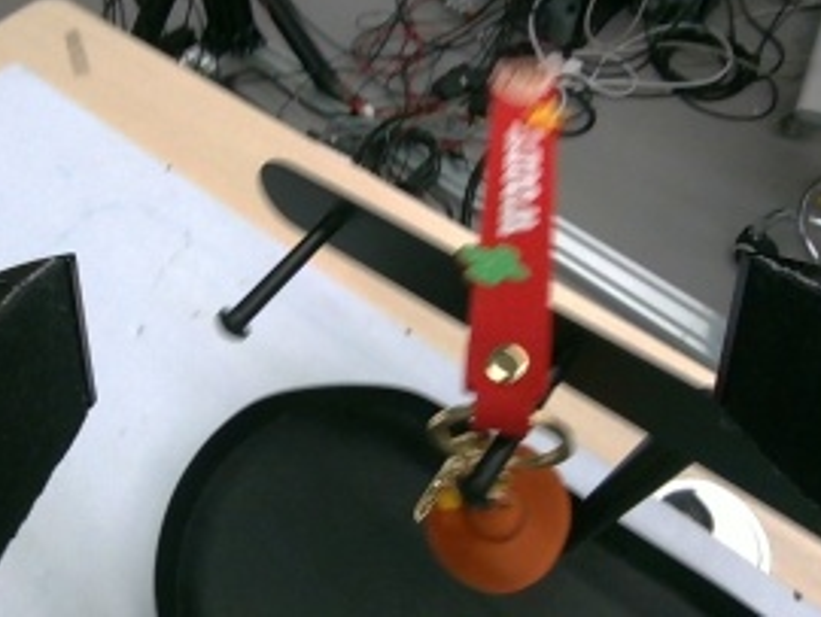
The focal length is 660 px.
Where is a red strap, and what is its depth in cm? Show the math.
Position in the image: (509, 259)
Edge pixels: (476, 246), (549, 248)
Size in pixels = √((549 − 476)² + (248 − 246)²) = 73 px
Real size ≈ 1.5 cm
Distance = focal length × real size ÷ size in pixels = 660 × 1.5 ÷ 73 = 13.6 cm
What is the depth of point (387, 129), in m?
1.32
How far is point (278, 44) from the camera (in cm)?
151.9
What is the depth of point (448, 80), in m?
1.38
